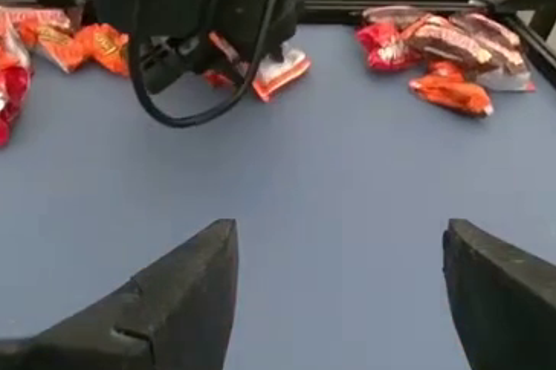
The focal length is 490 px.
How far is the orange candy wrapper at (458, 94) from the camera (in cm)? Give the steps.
True size ≈ 7.6 cm
Edge pixels: (413, 80), (490, 105)
Size in pixels = sqrt((490 - 413)^2 + (105 - 80)^2) = 81 px
Depth = focal length * true size / size in pixels = 490 * 7.6 / 81 = 46.0 cm
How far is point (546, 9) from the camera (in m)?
0.61
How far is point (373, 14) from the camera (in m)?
0.54
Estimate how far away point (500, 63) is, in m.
0.48
